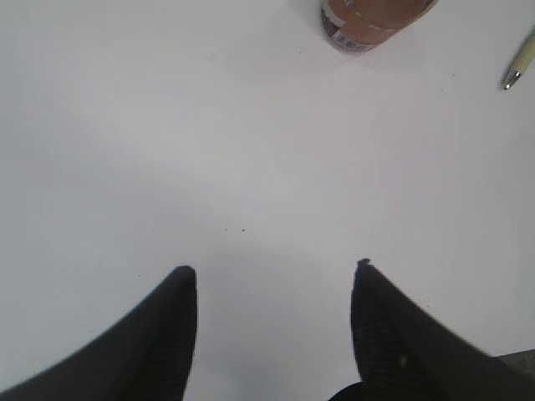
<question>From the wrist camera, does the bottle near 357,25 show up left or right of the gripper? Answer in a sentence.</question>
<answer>The bottle near 357,25 lies to the gripper's right.</answer>
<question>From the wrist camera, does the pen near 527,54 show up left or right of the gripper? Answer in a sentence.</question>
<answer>The pen near 527,54 lies to the gripper's right.</answer>
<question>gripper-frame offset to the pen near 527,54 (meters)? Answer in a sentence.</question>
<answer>Using the gripper's own axes, the move from the fingertips to the pen near 527,54 is 0.210 m to the right, 0.052 m up and 0.259 m forward.</answer>
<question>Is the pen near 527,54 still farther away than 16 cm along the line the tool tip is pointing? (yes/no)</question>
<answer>Yes</answer>
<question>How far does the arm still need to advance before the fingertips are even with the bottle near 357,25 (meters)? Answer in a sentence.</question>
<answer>The forward offset of the bottle near 357,25 from the gripper's fingertips along the gripper's pointing direction is 0.187 m.</answer>
